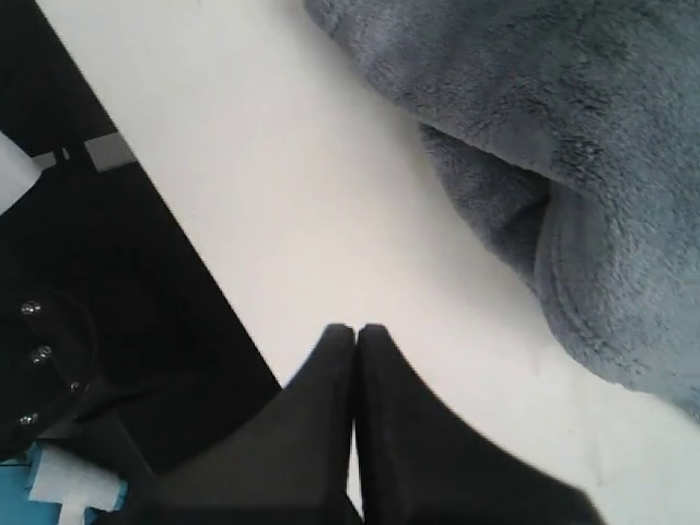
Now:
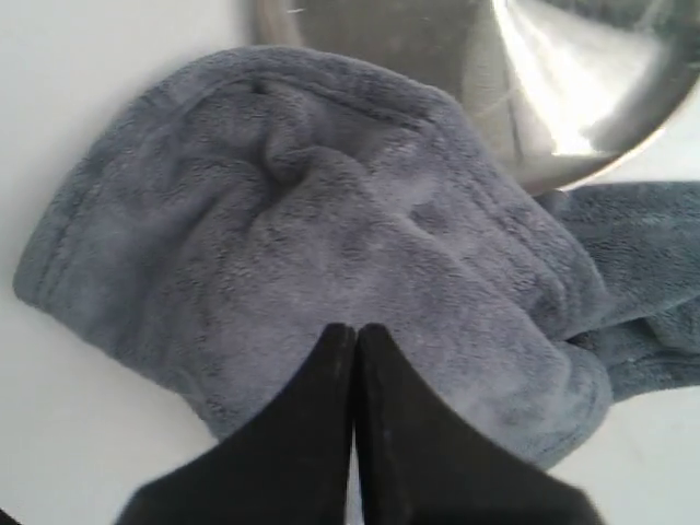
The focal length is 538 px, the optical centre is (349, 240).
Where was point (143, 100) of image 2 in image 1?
out of view
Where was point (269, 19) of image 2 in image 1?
out of view
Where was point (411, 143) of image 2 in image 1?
out of view
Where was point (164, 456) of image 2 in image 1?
[372, 247]
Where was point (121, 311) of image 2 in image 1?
[420, 51]
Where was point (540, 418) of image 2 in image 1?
out of view
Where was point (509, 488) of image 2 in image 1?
on the gripper
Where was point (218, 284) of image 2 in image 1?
[634, 1]
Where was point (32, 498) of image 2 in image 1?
[219, 243]
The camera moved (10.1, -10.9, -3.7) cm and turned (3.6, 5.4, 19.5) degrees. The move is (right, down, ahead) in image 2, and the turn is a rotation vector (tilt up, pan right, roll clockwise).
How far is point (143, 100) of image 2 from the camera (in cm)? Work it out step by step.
In image 1: out of view, so can't triangulate
Depth ~ 29.0 cm
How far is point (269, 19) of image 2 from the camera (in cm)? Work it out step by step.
In image 1: out of view, so can't triangulate
Depth ~ 30.5 cm
